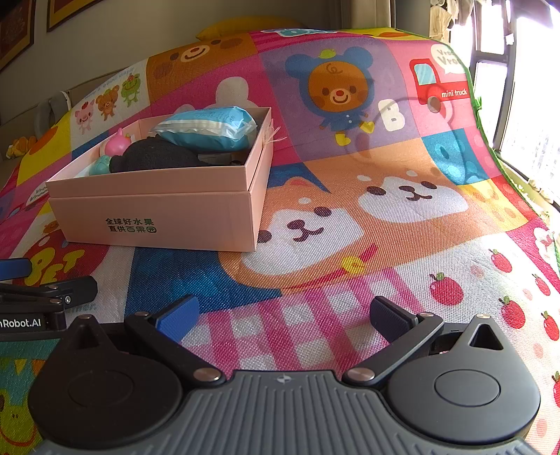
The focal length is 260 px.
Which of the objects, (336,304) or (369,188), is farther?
(369,188)

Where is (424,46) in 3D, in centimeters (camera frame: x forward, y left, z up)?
(29.9, -23.2, 31.4)

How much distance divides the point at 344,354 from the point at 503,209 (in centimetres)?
32.2

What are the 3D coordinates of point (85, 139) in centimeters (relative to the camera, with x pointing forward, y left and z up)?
(35.0, 36.2, 17.7)

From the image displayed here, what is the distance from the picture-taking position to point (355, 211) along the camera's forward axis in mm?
237

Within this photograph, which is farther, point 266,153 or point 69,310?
point 266,153

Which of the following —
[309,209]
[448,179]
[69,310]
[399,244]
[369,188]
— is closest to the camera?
[69,310]

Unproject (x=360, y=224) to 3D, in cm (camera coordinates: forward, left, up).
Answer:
(22.0, -6.7, 1.0)

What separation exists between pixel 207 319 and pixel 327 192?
177mm

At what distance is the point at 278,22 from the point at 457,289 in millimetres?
982

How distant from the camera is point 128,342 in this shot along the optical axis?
0.257 ft

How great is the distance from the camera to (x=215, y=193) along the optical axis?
6.28 inches

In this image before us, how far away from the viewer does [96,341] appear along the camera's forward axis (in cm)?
6.3

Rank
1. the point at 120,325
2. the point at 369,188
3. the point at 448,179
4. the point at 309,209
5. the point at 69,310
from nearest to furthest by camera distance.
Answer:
1. the point at 120,325
2. the point at 69,310
3. the point at 309,209
4. the point at 369,188
5. the point at 448,179

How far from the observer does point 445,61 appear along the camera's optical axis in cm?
29.4

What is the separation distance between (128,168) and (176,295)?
0.112 m

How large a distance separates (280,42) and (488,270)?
0.399 meters

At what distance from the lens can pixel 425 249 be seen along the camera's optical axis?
0.638 feet

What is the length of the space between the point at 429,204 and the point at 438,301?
136 mm

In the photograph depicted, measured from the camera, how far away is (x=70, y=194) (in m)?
0.160

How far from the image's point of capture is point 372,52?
0.300 meters

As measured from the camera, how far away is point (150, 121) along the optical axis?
304 millimetres

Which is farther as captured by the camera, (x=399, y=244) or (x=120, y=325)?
(x=399, y=244)
